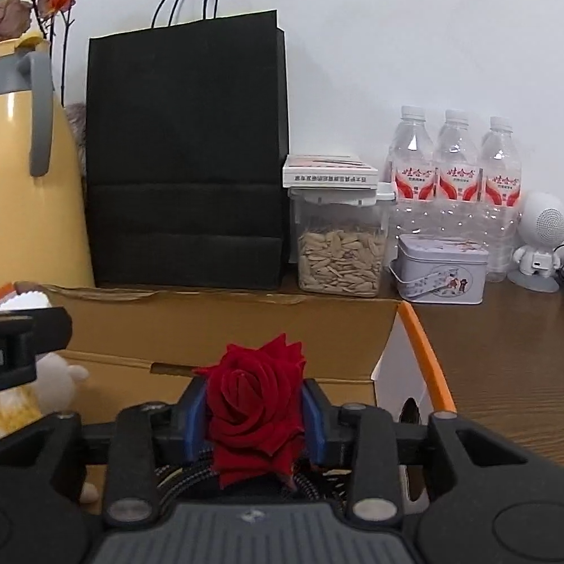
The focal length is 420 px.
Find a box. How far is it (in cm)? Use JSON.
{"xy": [435, 270], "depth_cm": 43.5}
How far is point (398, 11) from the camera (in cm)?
44.7
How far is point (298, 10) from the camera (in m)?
0.47
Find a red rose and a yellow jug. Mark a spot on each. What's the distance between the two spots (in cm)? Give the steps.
Red rose: pixel (254, 429), depth ≈ 12.7 cm
Yellow jug: pixel (21, 158), depth ≈ 35.3 cm
Gap in the image plane ≈ 28.9 cm
Depth gap = 35.3 − 12.7 = 22.6 cm
Straight-line distance = √(gap in the image plane² + depth gap²) = √(28.9² + 22.6²) = 36.7 cm
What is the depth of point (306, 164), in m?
0.42
